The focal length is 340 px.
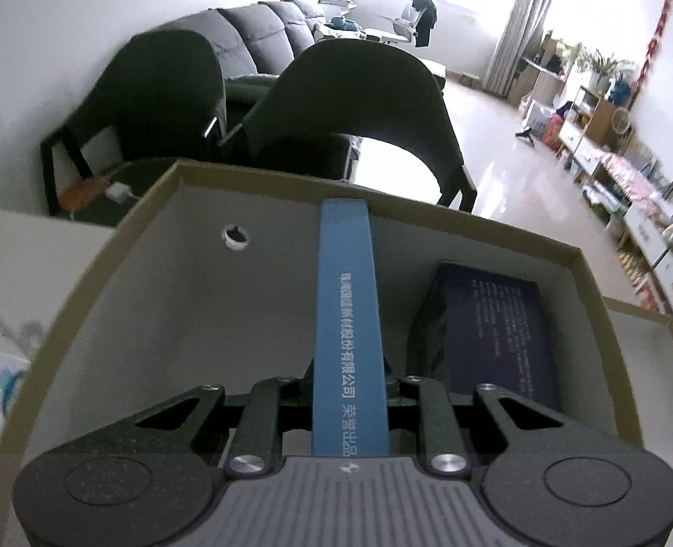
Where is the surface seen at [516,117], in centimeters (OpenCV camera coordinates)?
(197.3, -175.9, 315.5)

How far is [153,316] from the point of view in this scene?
17.2 centimetres

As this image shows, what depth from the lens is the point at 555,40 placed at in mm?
2757

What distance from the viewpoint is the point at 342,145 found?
2.906ft

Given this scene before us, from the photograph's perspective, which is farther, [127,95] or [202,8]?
[202,8]

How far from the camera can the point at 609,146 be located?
202.7 centimetres

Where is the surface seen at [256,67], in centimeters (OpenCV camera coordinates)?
(-39.2, -99.2, 140.5)

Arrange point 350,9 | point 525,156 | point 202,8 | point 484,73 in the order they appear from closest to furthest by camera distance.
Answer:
1. point 202,8
2. point 525,156
3. point 350,9
4. point 484,73

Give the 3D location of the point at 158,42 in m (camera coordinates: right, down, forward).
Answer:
(-0.473, -0.608, 0.657)

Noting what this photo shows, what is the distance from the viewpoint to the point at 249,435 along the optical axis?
0.066 m

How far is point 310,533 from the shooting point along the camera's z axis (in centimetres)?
4.2

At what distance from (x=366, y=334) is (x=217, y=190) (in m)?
0.119

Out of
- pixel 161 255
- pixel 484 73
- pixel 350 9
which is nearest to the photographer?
pixel 161 255

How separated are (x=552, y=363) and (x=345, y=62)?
744mm

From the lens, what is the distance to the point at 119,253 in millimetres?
134

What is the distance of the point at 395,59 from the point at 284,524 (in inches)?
32.43

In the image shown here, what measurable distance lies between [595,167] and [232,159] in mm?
2577

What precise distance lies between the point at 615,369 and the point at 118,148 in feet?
4.241

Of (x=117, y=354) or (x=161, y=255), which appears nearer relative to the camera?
(x=117, y=354)

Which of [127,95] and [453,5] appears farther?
[453,5]

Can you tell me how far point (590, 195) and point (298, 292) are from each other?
8.952ft

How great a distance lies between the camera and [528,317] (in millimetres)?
169

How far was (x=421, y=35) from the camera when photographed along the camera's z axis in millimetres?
3038
